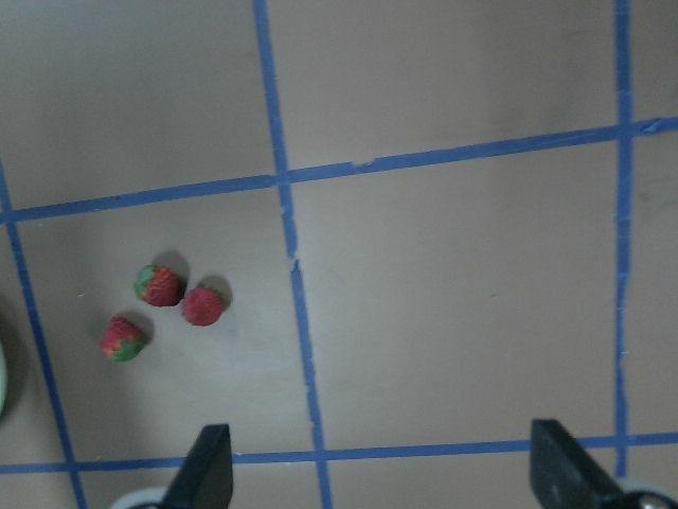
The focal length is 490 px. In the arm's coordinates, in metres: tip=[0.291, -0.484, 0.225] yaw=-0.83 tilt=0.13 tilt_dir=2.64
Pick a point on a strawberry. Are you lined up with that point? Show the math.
Strawberry: at (123, 341)
Where the gripper would land: (394, 287)
Gap right in the picture ≈ -0.216 m
Gap up in the picture ≈ -0.040 m
Picture right, in the arm's axes = (cos(yaw), sin(yaw)) = (cos(-0.83), sin(-0.83)) = (0.675, -0.738)
Picture up, in the arm's axes = (-sin(yaw), cos(yaw)) = (0.738, 0.675)
Move = gap right × picture right + gap up × picture up = -0.216 × (0.675, -0.738) + (-0.040) × (0.738, 0.675) = (-0.175, 0.132) m
Target = tip + move = (0.291, -0.484) + (-0.175, 0.132) = (0.116, -0.352) m
Length of the move = √((-0.175)² + 0.132²) = 0.219 m
Lined up (within 0.02 m)? 0.219 ≥ 0.02, so no
